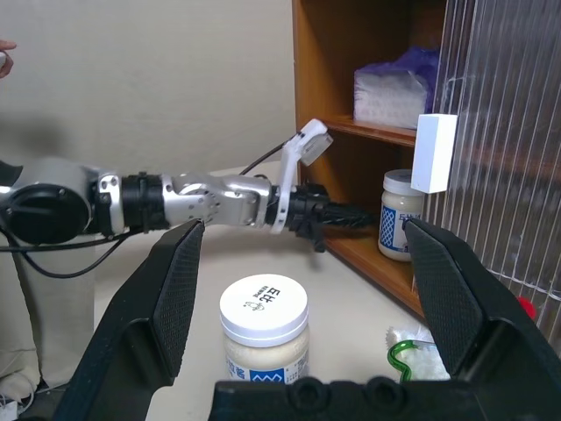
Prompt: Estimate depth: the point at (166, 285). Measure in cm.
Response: 7.5

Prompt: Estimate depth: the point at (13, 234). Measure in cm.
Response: 27.9

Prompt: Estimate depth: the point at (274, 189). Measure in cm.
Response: 38.1

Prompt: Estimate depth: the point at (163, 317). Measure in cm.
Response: 7.2

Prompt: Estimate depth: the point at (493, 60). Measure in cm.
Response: 20.3

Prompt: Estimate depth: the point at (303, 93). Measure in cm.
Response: 38.8

